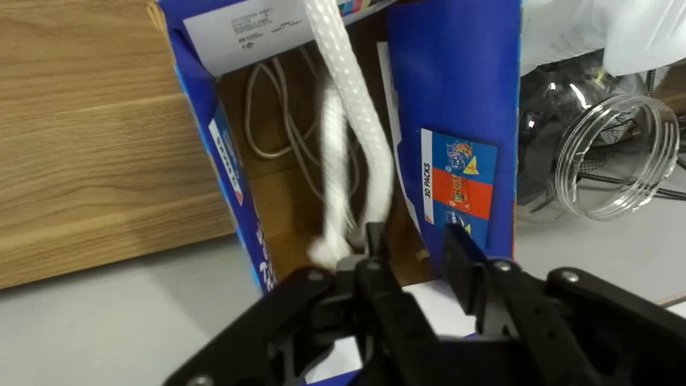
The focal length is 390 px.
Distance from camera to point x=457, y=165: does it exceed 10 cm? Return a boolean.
true

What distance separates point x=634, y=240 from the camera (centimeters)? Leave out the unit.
42.0

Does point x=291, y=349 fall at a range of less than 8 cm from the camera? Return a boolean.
false

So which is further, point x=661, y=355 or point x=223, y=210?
point x=223, y=210

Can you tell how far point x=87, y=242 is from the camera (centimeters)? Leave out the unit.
40.4

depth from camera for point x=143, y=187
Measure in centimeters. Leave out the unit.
39.8

